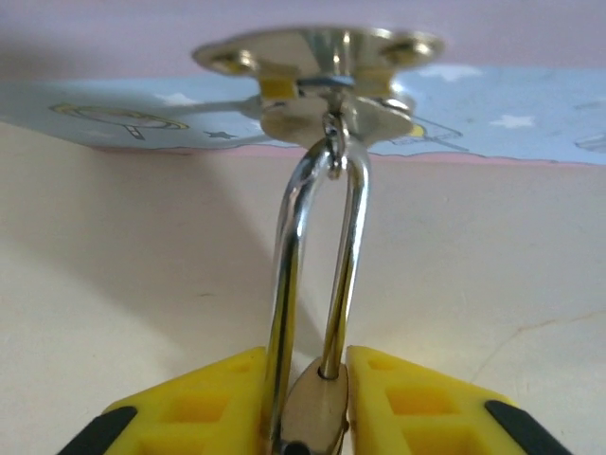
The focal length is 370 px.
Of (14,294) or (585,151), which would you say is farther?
(14,294)

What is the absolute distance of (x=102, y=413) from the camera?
6.3 centimetres

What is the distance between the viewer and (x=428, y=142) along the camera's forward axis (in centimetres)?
7.8

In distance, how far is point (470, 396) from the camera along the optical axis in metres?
0.07

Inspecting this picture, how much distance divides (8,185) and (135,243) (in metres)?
0.05

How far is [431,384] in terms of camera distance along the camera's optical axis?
71 millimetres

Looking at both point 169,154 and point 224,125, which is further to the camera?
point 169,154

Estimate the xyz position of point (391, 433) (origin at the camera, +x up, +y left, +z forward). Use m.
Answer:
(-0.031, -0.013, 0.056)

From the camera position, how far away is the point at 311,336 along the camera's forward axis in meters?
0.10

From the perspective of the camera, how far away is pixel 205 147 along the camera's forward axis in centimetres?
9.8

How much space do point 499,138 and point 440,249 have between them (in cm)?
3.2

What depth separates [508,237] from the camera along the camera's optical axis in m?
0.09

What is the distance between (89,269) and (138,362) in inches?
1.25

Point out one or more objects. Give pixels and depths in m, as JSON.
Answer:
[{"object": "silver shackle", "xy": [290, 255], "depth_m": 0.068}, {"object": "padlock", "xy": [316, 416], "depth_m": 0.074}, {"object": "pale-blue cartoon tin", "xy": [530, 134], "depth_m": 0.067}]

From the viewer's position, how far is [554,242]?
0.09m

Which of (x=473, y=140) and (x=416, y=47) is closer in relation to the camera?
(x=416, y=47)

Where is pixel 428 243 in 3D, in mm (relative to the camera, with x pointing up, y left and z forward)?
(-4, -32, 94)

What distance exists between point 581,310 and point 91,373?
136 millimetres
